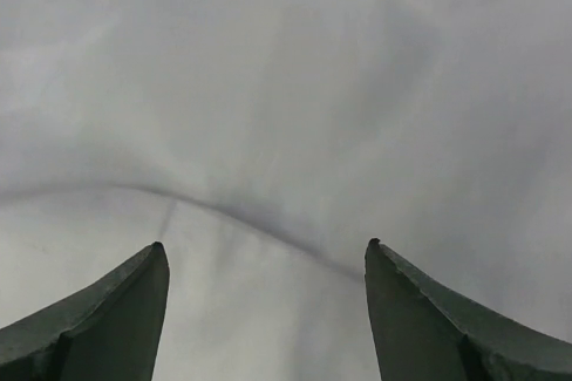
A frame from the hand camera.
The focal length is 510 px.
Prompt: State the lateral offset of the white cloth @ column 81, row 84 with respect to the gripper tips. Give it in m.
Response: I'd say 0.096 m left.

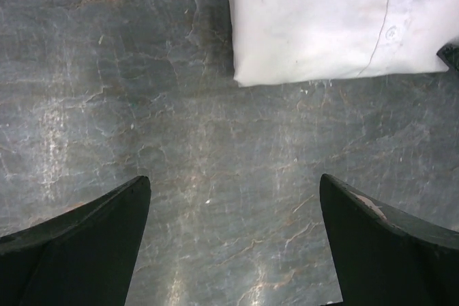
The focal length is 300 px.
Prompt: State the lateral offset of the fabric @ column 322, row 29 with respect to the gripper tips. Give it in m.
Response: I'd say 0.072 m right.

